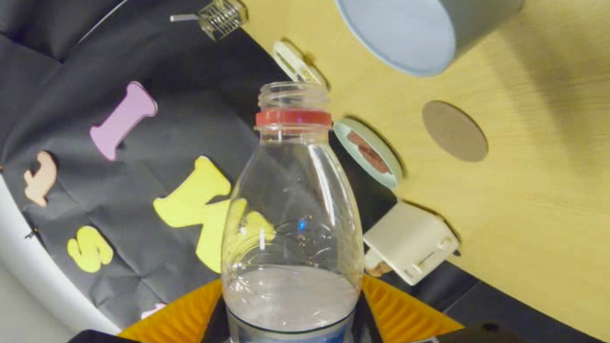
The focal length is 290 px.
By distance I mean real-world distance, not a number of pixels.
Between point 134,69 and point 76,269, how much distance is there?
101.6cm

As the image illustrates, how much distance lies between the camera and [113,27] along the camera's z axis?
0.747 m

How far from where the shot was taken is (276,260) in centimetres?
9.8

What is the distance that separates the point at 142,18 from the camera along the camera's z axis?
2.472ft

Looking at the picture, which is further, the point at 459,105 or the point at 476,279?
the point at 476,279

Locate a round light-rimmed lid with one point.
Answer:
(366, 153)

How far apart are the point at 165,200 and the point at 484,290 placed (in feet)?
3.809

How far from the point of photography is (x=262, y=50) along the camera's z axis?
785 mm

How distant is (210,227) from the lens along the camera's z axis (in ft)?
2.825

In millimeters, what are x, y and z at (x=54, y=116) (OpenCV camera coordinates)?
(-978, -240, 791)

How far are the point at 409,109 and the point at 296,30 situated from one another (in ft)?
0.814

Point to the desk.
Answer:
(561,205)

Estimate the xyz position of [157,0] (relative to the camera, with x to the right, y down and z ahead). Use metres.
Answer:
(-0.512, -0.694, 0.745)

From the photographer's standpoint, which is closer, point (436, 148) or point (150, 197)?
point (436, 148)

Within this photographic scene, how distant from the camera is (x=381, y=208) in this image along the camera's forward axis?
0.824 m

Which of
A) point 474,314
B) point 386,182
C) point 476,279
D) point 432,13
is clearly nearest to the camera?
point 432,13

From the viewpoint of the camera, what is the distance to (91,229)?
881 millimetres

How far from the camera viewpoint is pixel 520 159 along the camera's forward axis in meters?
0.237

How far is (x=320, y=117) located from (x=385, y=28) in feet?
0.215

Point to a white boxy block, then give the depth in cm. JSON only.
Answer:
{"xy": [410, 243], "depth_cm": 55.4}
